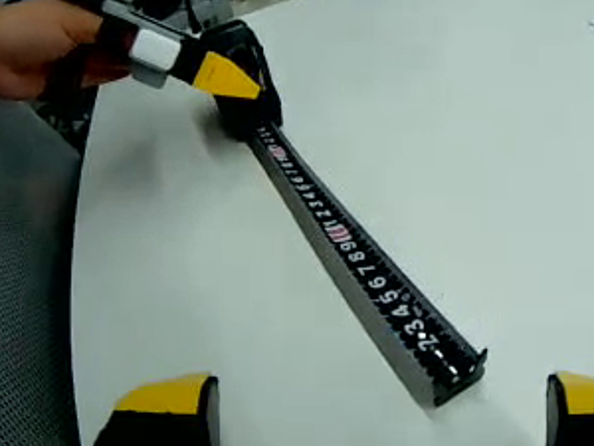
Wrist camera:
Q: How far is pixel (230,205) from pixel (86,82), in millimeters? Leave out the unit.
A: 148
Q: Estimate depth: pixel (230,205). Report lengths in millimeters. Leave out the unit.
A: 278
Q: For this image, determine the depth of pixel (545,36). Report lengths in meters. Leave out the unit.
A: 0.354
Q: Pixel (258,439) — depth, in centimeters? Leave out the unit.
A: 16.1
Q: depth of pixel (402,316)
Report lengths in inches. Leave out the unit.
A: 6.7
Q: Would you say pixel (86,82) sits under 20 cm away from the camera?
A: No
